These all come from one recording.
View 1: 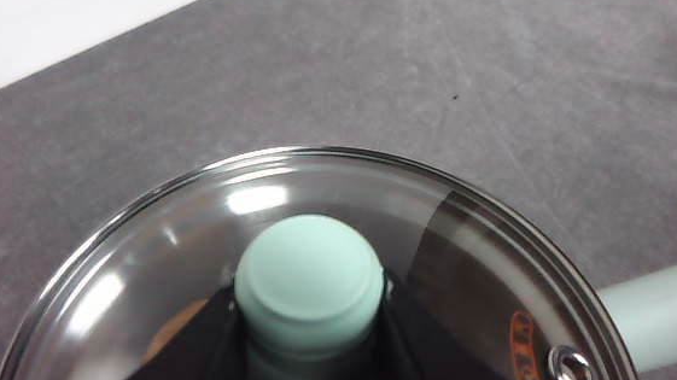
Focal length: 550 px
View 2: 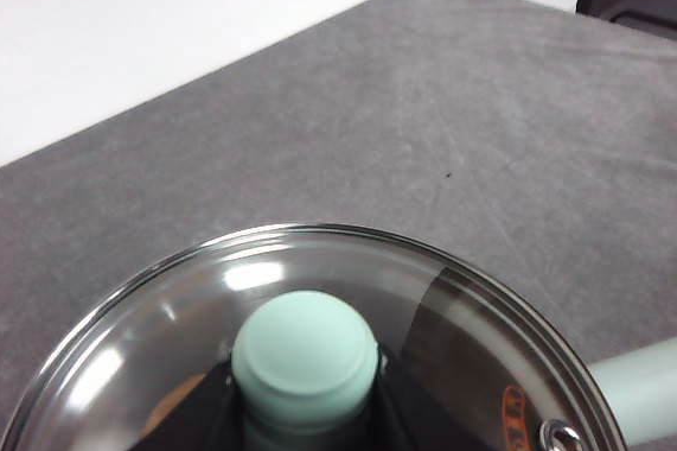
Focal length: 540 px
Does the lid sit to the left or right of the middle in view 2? right
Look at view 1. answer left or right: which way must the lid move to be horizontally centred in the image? left
